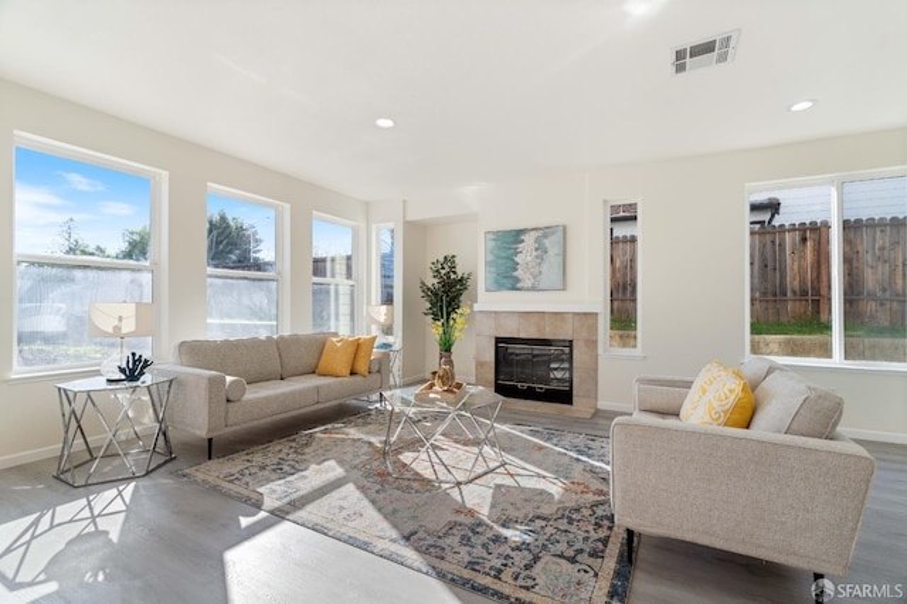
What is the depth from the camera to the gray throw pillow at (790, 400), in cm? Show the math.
Edge pixels: (754, 397), (843, 407)
Physical size across the line of sight: about 36.3 cm
Size in the image = sqrt((843 - 754)^2 + (407 - 397)^2) = 90 px
Focal length: about 430 px
Depth = focal length * physical size / size in the image = 430 * 36.3 / 90 = 173.4 cm
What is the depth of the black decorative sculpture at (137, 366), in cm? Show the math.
Edge pixels: (145, 356), (124, 381)
Physical size across the line of sight: about 23.6 cm
Size in the image = sqrt((145 - 124)^2 + (381 - 356)^2) = 33 px
Depth = focal length * physical size / size in the image = 430 * 23.6 / 33 = 307.5 cm
